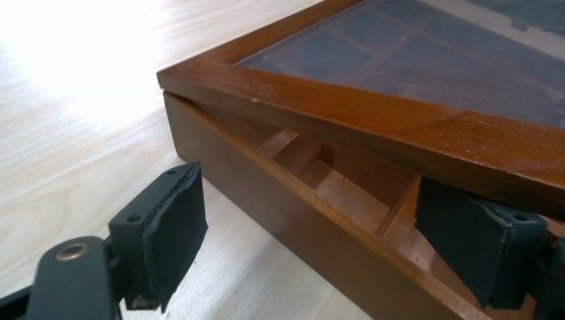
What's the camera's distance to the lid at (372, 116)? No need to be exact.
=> 87 millimetres.
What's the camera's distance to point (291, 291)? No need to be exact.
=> 144 millimetres.
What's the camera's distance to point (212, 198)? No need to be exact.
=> 171 millimetres.
